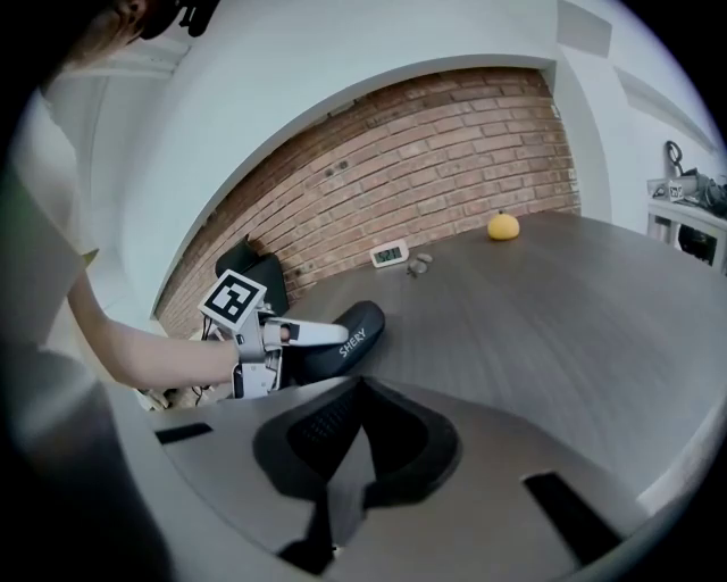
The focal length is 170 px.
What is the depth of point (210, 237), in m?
0.911
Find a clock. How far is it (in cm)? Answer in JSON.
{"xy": [390, 254], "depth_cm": 61.7}
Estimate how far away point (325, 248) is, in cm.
80.7
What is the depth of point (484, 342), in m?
0.193
